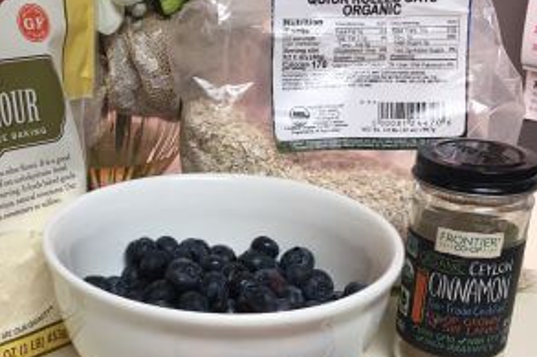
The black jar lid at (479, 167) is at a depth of fifty-two centimetres.
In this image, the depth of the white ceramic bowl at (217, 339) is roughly forty-nine centimetres.
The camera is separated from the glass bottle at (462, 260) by fifty-two centimetres.
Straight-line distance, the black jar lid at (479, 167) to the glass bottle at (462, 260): four centimetres.
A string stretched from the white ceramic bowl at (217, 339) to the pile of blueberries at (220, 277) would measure five centimetres.
